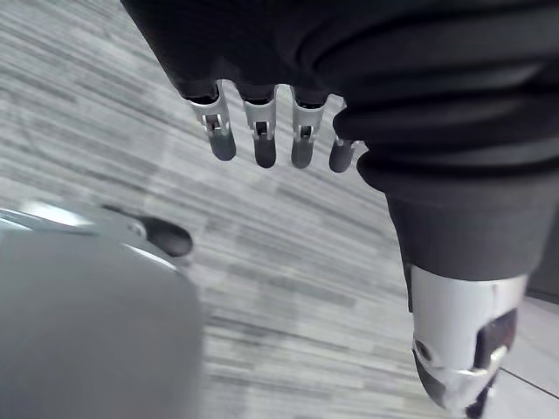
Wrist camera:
Quick check: how far is the point at (144, 75) from the point at (346, 206), in cm?
=> 57.3 centimetres
i need the depth for the point at (541, 170)
(Unit: cm)
=> 5.3 centimetres
When you look at this photo, can you tell me which of the two, the point at (346, 206) or the point at (144, 75), is positioned farther away from the camera that took it?
=> The point at (346, 206)
Compared with the point at (65, 398), is the point at (49, 17) farther from the camera? Answer yes or no.
=> Yes
